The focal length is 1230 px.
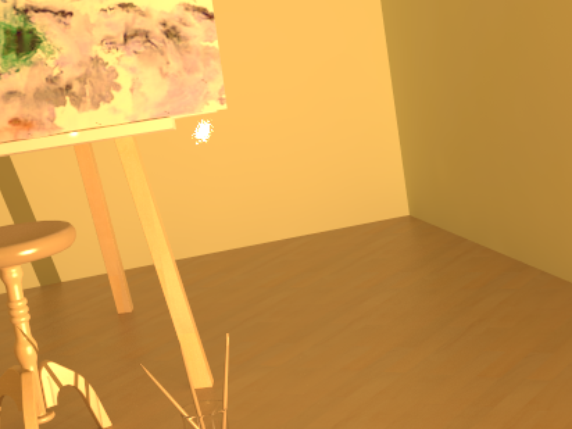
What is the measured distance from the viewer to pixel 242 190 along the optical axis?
516 centimetres

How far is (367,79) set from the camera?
5213 mm

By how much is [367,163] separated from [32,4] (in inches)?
87.3

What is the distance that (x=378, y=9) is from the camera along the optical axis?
518 cm

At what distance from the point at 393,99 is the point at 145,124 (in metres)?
2.14

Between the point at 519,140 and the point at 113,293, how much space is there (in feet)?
4.83

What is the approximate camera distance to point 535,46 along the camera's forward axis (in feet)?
12.6

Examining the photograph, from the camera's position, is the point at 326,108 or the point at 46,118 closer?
the point at 46,118

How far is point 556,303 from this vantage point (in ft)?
12.1

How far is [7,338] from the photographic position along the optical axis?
4.22 metres

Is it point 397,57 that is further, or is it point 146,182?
point 397,57

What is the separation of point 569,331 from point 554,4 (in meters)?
0.95

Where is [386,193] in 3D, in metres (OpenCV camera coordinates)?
(0.42, -0.09, 5.30)

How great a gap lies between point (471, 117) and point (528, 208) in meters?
0.49

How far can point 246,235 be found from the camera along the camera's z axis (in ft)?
17.0

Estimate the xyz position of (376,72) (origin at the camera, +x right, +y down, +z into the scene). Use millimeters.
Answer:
(376, -592, 5219)

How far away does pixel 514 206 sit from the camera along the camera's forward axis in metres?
4.22

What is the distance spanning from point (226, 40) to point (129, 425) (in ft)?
7.53

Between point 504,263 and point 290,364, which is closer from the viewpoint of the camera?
point 290,364

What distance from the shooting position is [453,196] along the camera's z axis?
15.6 feet

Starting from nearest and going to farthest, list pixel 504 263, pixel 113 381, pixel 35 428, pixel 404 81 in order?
1. pixel 35 428
2. pixel 113 381
3. pixel 504 263
4. pixel 404 81

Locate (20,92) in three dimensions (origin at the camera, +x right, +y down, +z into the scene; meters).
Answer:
(-0.73, -0.34, 3.33)

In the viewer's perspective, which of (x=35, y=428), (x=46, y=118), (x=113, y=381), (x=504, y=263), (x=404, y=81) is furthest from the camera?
(x=404, y=81)
